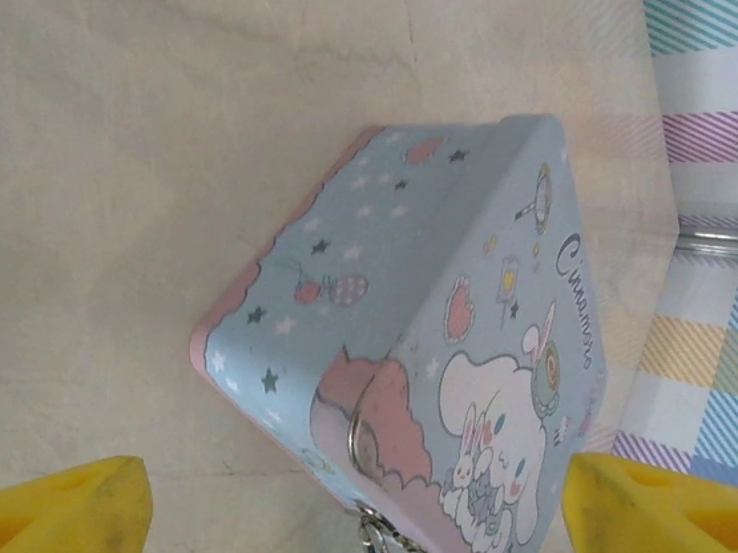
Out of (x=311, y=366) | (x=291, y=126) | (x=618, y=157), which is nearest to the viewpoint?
(x=311, y=366)

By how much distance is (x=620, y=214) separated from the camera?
501mm

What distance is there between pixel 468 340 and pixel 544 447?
0.095 metres

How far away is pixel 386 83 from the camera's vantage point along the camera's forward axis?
21.8cm

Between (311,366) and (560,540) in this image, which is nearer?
(311,366)

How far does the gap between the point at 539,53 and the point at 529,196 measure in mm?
198

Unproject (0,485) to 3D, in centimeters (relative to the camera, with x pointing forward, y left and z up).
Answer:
(13.0, 9.5, -5.4)

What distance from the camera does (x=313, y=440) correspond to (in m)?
0.130

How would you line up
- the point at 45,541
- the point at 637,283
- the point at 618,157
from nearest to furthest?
the point at 45,541, the point at 618,157, the point at 637,283

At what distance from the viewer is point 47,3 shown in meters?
0.122

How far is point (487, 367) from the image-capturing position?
16.3cm

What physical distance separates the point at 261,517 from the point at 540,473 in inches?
4.57

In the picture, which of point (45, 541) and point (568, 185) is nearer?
point (45, 541)

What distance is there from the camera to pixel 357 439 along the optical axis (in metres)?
0.119

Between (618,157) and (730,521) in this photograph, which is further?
(618,157)

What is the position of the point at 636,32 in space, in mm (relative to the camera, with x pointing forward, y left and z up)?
(449, -226, 207)

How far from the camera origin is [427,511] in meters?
0.150

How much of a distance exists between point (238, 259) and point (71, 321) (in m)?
0.056

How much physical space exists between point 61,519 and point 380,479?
78 mm

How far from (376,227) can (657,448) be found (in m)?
0.684

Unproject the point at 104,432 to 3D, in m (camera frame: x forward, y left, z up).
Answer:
(0.149, 0.078, -0.046)

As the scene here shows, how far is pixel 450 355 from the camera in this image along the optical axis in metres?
0.145

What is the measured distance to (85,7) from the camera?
128 mm
